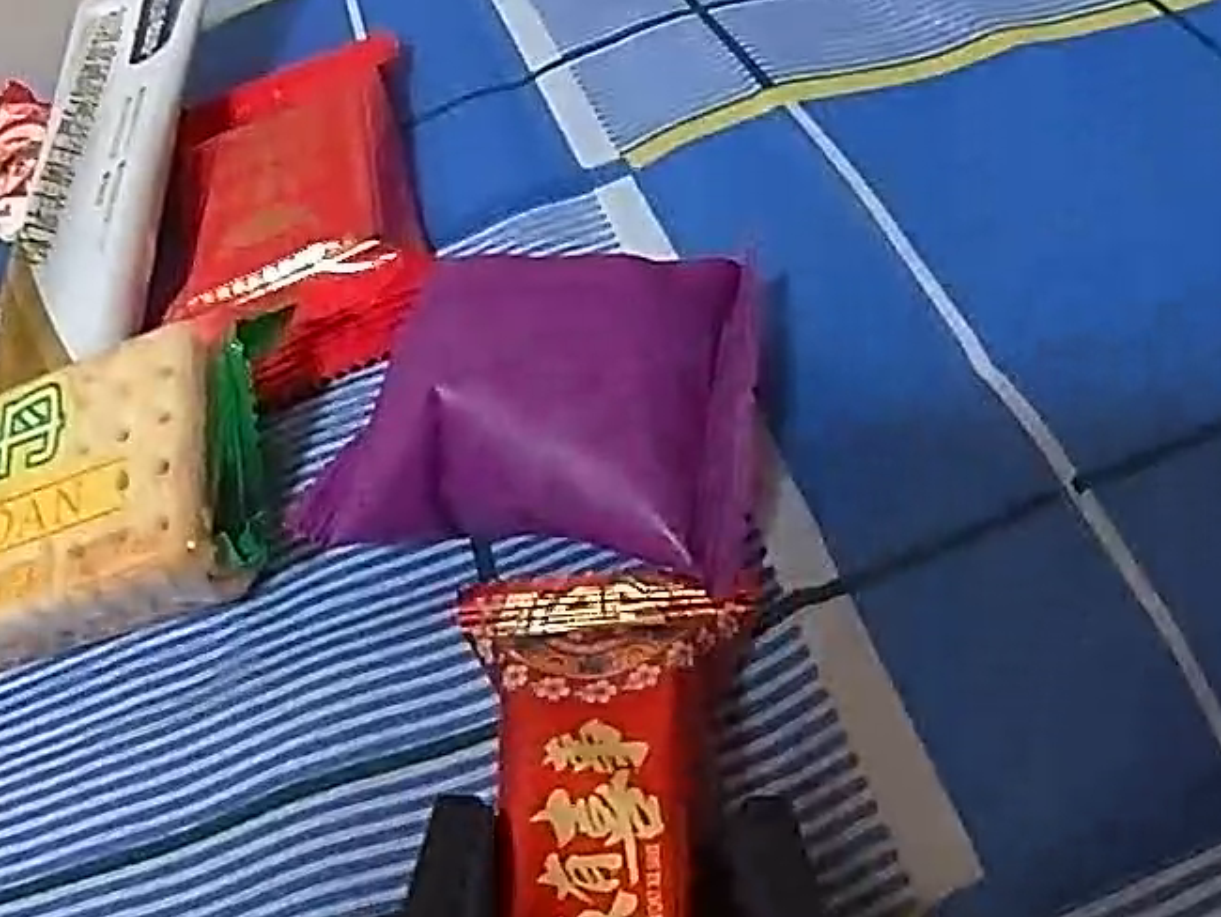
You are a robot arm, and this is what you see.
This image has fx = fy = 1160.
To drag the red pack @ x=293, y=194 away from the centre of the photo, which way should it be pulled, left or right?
Left
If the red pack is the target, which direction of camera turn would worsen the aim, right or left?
Right
